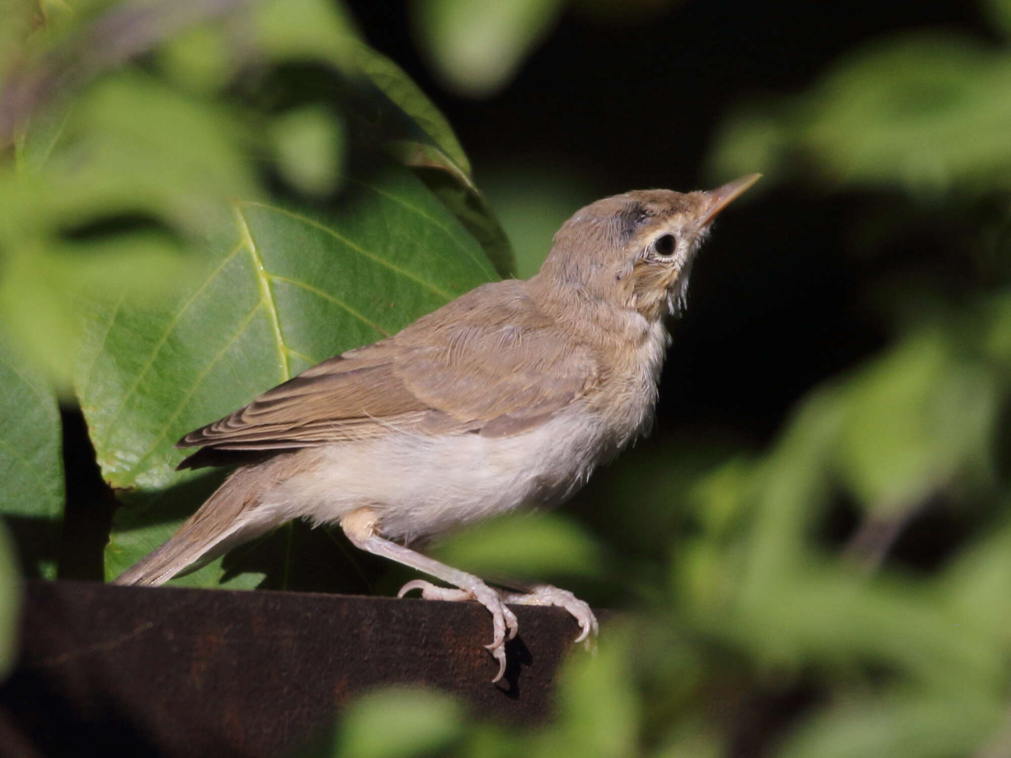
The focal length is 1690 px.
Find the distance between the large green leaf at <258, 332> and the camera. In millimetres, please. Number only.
247
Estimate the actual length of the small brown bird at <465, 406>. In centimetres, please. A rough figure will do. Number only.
12
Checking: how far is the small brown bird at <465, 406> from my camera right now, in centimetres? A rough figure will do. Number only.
28
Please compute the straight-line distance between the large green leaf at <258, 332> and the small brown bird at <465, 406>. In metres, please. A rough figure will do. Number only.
0.04
